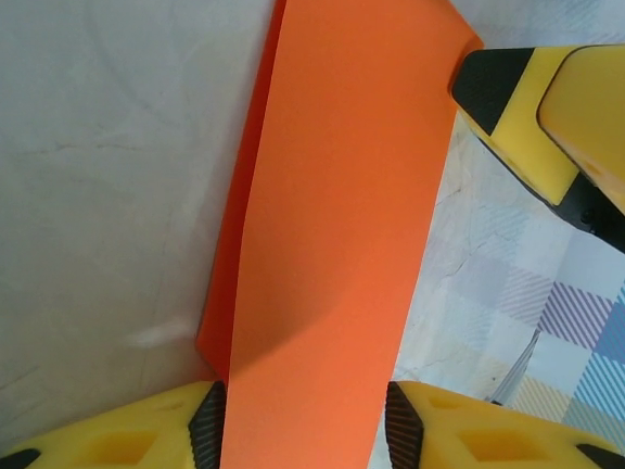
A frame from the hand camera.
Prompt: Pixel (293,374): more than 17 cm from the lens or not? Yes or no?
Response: no

